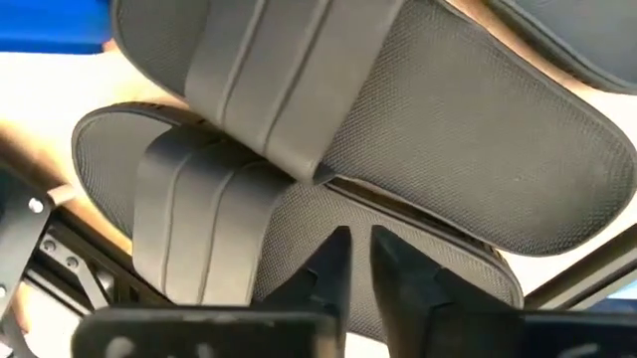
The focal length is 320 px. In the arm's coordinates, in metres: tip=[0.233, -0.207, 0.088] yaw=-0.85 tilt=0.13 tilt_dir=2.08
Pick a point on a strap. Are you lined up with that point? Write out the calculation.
Strap: at (286, 53)
Where the gripper would land: (356, 174)
Gap right in the image ≈ -0.031 m
Gap up in the image ≈ 0.062 m
Image right, in the arm's axes = (cos(yaw), sin(yaw)) = (cos(-0.85), sin(-0.85)) = (0.660, -0.751)
Image up, in the arm's axes = (-sin(yaw), cos(yaw)) = (0.751, 0.660)
Move = gap right · image right + gap up · image up = -0.031 · (0.660, -0.751) + 0.062 · (0.751, 0.660) = (0.026, 0.064) m
Goal = tip + move = (0.233, -0.207) + (0.026, 0.064) = (0.259, -0.143) m
Distance to move = √(0.026² + 0.064²) = 0.069 m
Lined up (within 0.02 m)? 0.069 ≥ 0.02, so no
